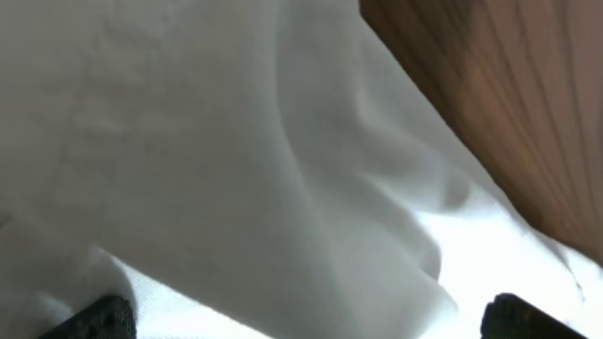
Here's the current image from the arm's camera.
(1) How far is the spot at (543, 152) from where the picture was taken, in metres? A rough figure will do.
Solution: around 0.19 metres
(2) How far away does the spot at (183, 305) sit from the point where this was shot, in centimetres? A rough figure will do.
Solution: around 11 centimetres
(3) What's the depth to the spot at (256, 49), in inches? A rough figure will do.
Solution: around 3 inches
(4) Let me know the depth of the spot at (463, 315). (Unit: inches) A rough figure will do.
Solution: around 7 inches
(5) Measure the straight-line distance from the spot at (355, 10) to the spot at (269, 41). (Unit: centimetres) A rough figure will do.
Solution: around 2 centimetres
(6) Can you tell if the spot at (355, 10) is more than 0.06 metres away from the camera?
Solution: yep
